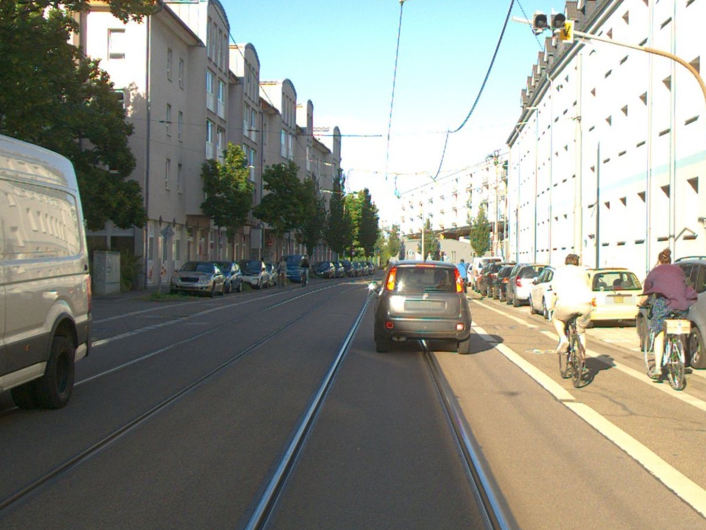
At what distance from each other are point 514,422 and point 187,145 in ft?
150

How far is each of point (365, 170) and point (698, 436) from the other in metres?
54.7

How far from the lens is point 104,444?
26.4 feet

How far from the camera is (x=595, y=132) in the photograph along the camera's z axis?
38063 mm

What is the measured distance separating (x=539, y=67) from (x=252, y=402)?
168 ft

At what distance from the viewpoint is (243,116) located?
211ft

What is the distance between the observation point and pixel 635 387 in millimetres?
12230

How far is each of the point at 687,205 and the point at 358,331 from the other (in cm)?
1069

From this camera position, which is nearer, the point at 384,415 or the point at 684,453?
the point at 684,453

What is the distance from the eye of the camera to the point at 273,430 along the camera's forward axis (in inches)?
341

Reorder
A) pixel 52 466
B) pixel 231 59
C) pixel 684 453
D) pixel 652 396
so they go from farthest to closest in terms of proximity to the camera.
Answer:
pixel 231 59 → pixel 652 396 → pixel 684 453 → pixel 52 466

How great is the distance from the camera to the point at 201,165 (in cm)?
5319

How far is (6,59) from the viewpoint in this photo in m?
18.2

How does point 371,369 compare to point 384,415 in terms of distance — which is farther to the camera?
point 371,369

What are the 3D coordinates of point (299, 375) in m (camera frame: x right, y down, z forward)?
(-0.71, 1.41, 12.82)

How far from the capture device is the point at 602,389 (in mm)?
11972

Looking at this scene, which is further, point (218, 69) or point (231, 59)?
point (231, 59)

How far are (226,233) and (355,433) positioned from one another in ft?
186

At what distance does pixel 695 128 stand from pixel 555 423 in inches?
714

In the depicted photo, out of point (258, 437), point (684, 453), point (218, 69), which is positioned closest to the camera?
point (684, 453)

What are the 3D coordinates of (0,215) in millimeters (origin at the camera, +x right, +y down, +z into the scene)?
(-3067, -412, 8494)

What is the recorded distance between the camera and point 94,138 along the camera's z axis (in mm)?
37954

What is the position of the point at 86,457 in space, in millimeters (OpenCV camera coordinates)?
(-2061, 1419, 7499)
